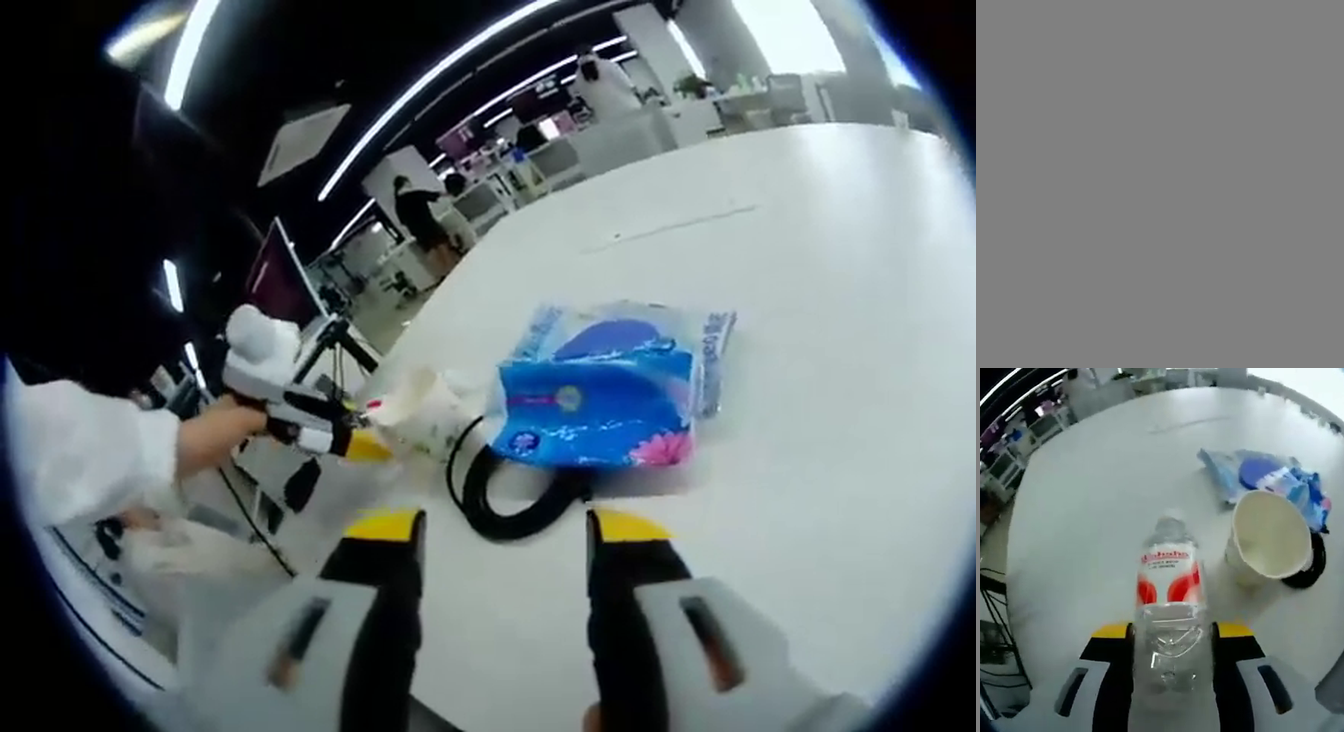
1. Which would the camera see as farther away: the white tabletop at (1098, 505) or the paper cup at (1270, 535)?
white tabletop
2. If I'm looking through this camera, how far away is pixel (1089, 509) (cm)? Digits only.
23.7
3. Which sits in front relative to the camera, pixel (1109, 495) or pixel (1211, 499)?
pixel (1211, 499)
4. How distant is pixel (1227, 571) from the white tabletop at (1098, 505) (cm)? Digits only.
21.1
